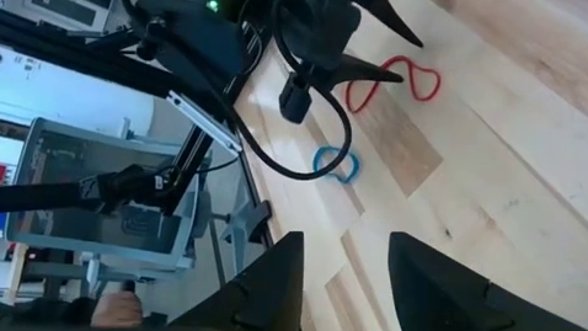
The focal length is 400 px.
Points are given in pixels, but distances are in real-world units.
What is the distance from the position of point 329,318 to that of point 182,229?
4.421ft

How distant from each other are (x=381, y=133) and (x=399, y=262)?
0.304 metres

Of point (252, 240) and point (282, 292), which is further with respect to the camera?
point (252, 240)

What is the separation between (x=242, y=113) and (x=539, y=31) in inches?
18.15

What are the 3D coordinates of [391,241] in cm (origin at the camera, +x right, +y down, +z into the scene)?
(2.6, 2.0, 10.3)

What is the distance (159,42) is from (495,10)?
256 mm

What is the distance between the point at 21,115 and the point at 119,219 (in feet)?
8.455

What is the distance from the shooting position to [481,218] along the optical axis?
28.0 cm

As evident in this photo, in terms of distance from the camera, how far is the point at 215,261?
238.7cm

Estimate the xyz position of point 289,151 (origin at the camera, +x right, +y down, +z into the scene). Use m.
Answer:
(-0.005, -0.017, 0.514)

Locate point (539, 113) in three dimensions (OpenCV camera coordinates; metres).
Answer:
(0.166, -0.035, 0.264)

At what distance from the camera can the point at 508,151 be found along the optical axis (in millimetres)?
275

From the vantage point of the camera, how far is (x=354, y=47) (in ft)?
1.488

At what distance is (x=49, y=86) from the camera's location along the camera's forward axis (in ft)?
11.832

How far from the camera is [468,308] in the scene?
62 mm

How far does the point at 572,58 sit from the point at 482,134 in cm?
7.4

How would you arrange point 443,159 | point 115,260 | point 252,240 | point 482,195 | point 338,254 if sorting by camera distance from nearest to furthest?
point 482,195, point 443,159, point 338,254, point 252,240, point 115,260

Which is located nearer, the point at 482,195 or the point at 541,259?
the point at 541,259

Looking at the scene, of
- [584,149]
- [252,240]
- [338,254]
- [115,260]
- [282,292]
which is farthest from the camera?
[115,260]

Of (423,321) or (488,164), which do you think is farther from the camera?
(488,164)

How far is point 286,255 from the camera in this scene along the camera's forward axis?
0.087m

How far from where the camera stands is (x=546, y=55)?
0.270m

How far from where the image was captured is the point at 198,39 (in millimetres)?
264
